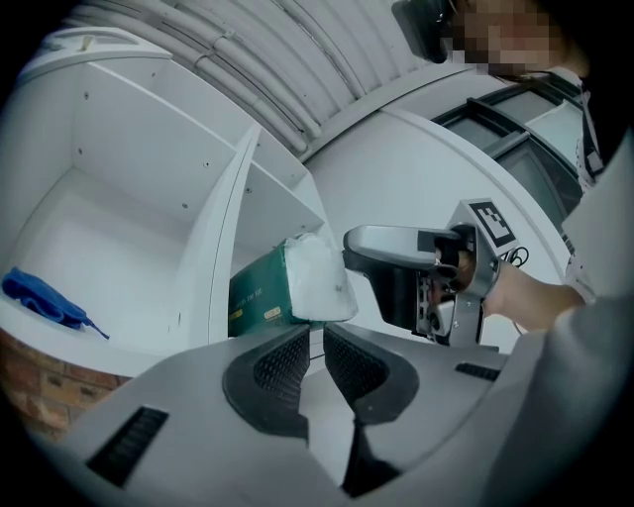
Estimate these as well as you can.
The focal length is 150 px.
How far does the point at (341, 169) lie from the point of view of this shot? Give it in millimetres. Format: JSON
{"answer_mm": 967}
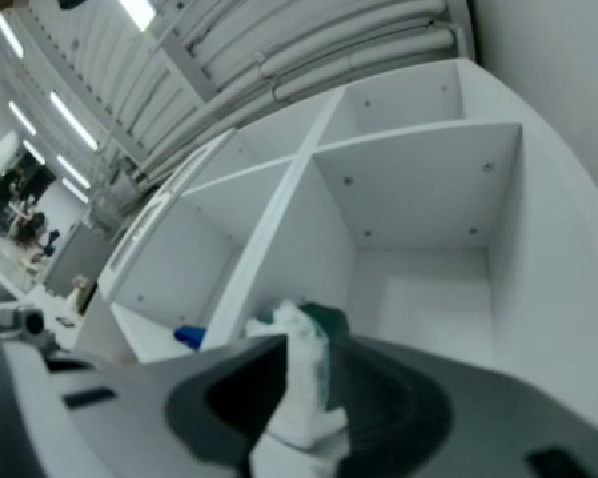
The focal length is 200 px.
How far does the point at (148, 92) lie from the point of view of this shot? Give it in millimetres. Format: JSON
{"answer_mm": 1610}
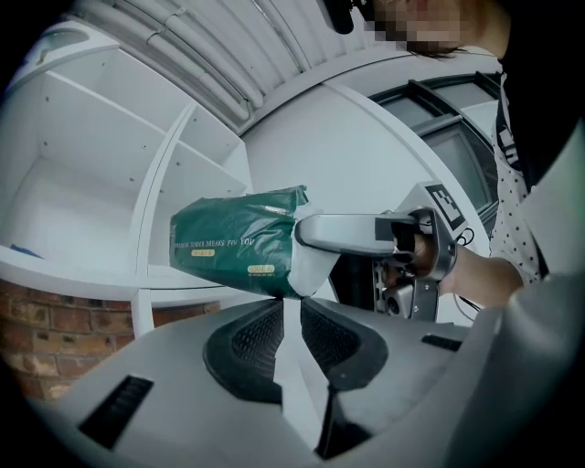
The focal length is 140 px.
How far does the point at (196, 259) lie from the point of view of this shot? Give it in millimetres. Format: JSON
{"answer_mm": 111}
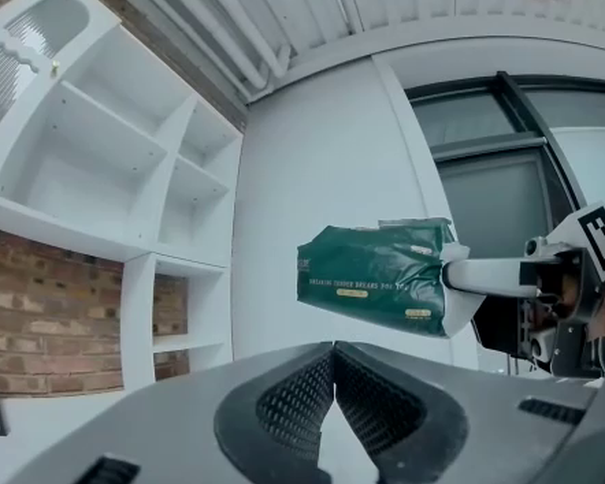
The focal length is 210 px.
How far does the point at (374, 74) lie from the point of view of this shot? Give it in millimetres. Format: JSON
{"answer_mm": 1074}
